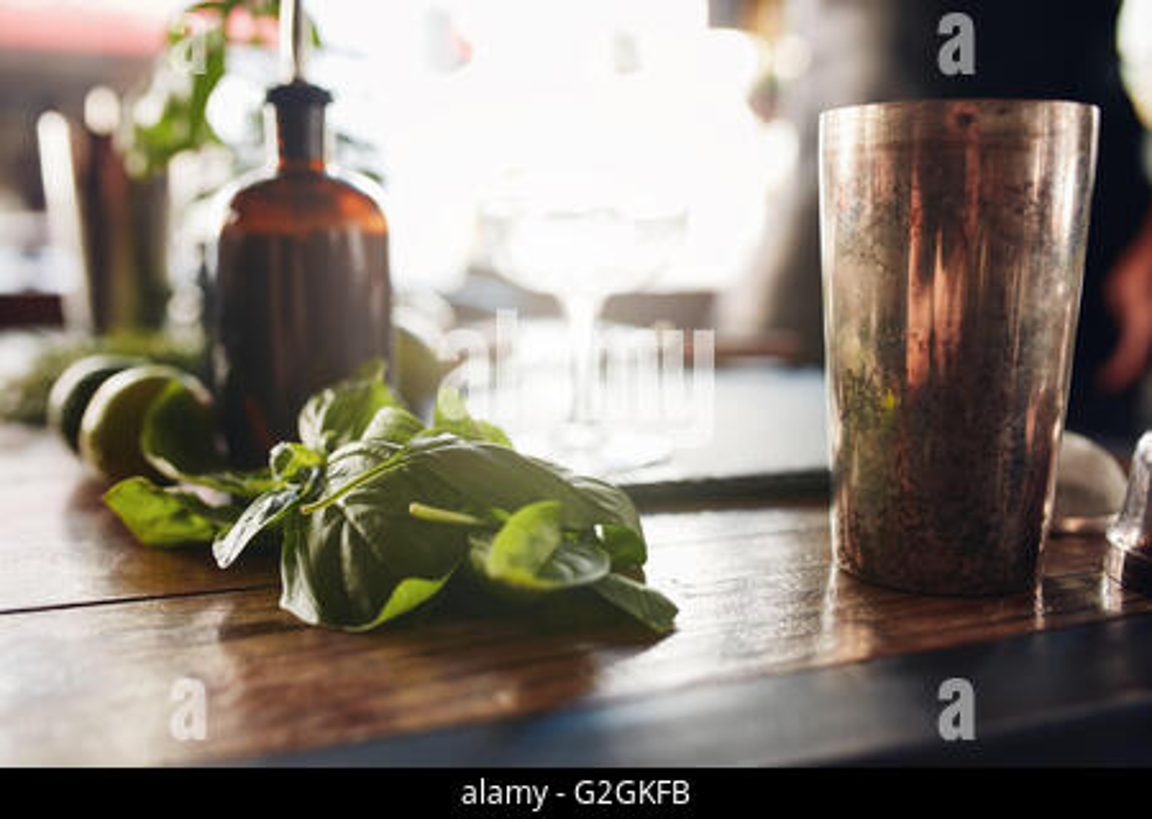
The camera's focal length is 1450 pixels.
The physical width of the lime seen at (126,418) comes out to 4.7 centimetres.
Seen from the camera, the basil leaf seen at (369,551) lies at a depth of 44.8 centimetres.
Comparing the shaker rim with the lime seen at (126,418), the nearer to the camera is the shaker rim.
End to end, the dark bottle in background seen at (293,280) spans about 17.1 centimetres.
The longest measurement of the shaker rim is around 8.9 centimetres.
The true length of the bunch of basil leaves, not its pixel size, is 16.8 centimetres.
